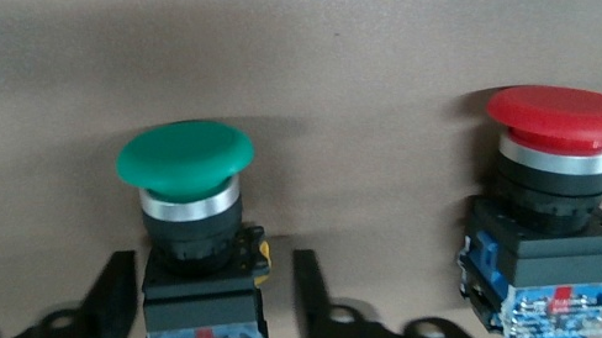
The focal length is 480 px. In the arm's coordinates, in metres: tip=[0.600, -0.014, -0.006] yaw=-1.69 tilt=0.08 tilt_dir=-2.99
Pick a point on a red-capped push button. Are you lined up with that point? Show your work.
Red-capped push button: pixel (561, 116)
Spot straight below the gripper: (213, 273)
Gap right in the image ≈ 0.095 m
Gap up in the image ≈ 0.061 m
Image right, in the arm's axes = (cos(yaw), sin(yaw)) = (cos(-1.69), sin(-1.69)) = (-0.119, -0.993)
Image up, in the arm's axes = (-sin(yaw), cos(yaw)) = (0.993, -0.119)
Move = gap right * image right + gap up * image up = 0.095 * (-0.119, -0.993) + 0.061 * (0.993, -0.119) = (0.049, -0.102) m
Goal = tip + move = (0.600, -0.014) + (0.049, -0.102) = (0.649, -0.116) m
Distance to move = sqrt(0.049^2 + (-0.102)^2) = 0.113 m
Lined up (within 0.02 m)? 0.113 >= 0.02, so no
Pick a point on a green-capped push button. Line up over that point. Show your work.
Green-capped push button: pixel (186, 159)
Spot straight below the gripper: (213, 273)
Gap right in the image ≈ -0.005 m
Gap up in the image ≈ 0.050 m
Image right, in the arm's axes = (cos(yaw), sin(yaw)) = (cos(-1.69), sin(-1.69)) = (-0.119, -0.993)
Image up, in the arm's axes = (-sin(yaw), cos(yaw)) = (0.993, -0.119)
Move = gap right * image right + gap up * image up = -0.005 * (-0.119, -0.993) + 0.050 * (0.993, -0.119) = (0.050, -0.001) m
Goal = tip + move = (0.600, -0.014) + (0.050, -0.001) = (0.650, -0.015) m
Distance to move = sqrt(0.050^2 + (-0.001)^2) = 0.050 m
Lined up before moving (within 0.02 m)? 0.050 >= 0.02, so no
